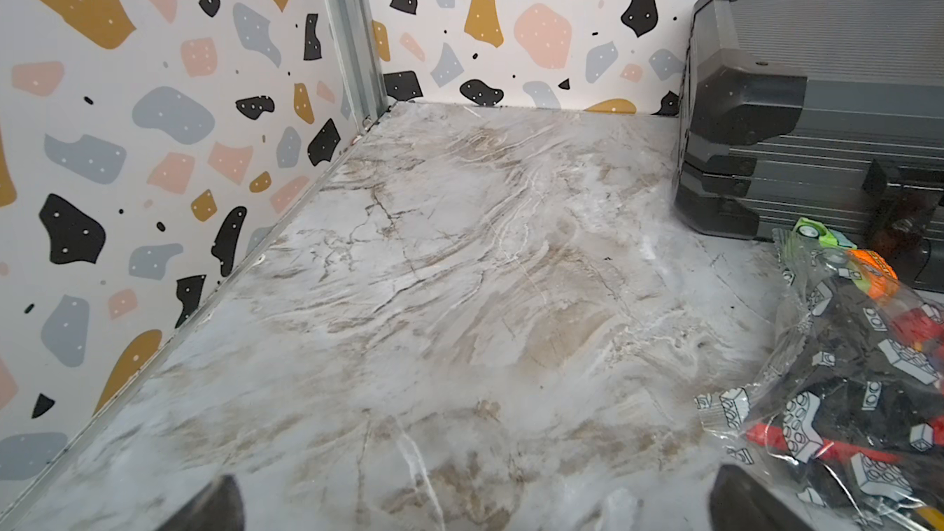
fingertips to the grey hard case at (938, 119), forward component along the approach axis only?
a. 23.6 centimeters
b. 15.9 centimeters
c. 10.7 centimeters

b.

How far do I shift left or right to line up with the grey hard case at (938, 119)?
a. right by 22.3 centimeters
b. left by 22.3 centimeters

a.

